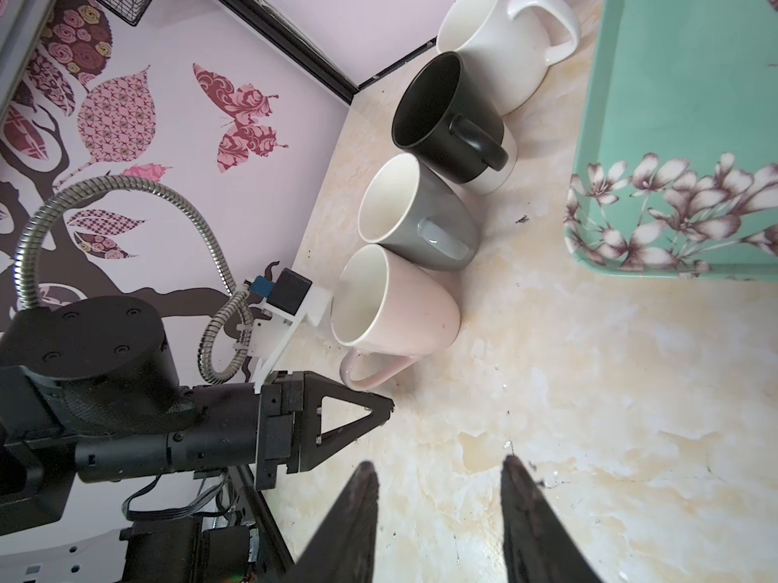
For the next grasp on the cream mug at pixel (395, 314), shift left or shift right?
Left
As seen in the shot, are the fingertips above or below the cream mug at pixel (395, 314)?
Below
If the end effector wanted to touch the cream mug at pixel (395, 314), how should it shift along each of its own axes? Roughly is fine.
3 cm left; 5 cm down; 16 cm forward
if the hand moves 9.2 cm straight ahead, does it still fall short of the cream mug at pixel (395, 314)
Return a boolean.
True
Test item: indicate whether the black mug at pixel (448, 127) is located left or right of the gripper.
Right
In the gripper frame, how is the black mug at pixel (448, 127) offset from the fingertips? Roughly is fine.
1 cm right; 7 cm up; 24 cm forward
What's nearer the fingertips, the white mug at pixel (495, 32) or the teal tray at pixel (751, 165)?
The teal tray
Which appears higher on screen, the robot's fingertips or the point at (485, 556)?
The robot's fingertips
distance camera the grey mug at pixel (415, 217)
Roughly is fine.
27 cm
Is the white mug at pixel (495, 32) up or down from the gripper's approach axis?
Up
